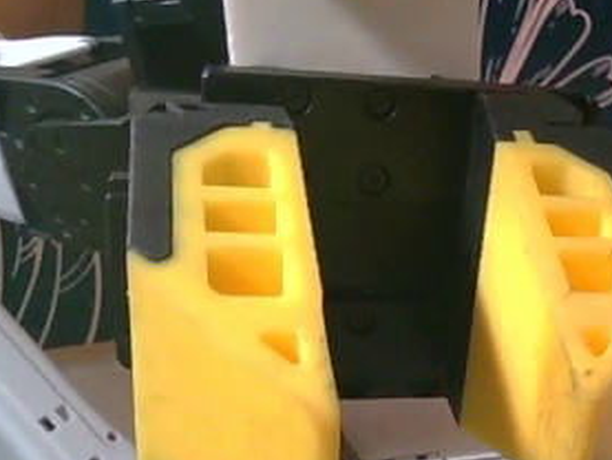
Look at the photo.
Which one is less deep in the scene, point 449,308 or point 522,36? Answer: point 449,308
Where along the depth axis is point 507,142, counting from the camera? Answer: approximately 152 millimeters
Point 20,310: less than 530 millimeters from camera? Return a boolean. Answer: false
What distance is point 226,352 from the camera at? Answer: approximately 109 millimeters
